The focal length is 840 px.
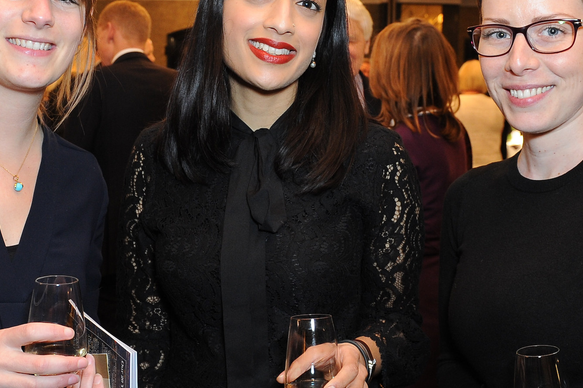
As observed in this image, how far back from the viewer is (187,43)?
70.6 inches

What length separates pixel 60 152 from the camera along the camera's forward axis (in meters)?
1.57

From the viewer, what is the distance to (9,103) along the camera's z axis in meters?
1.45

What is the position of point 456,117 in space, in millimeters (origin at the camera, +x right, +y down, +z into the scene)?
(741, -347, 3812)

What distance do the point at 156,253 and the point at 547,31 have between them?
839 millimetres

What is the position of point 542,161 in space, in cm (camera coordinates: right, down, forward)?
(44, -6, 151)

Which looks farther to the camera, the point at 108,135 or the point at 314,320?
the point at 108,135

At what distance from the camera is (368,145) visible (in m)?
1.67

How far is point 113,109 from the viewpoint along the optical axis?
3784 millimetres

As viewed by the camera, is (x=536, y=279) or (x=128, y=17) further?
(x=128, y=17)

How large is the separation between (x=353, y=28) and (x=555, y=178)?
2229 mm

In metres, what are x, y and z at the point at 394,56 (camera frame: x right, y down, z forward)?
(0.41, -0.55, 3.36)

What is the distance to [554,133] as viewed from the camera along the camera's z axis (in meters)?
1.48

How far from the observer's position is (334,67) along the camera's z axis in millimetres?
1740

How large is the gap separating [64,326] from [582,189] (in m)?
0.87

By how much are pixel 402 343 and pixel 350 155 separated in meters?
0.37

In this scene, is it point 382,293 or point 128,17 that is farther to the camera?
point 128,17

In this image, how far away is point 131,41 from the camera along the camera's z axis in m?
4.27

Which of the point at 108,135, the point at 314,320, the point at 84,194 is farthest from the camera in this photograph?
the point at 108,135

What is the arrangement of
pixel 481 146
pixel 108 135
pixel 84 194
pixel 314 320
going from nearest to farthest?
pixel 314 320
pixel 84 194
pixel 108 135
pixel 481 146

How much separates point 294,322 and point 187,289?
0.34 meters

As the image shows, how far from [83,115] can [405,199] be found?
95.1 inches

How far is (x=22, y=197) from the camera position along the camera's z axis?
1.46 m
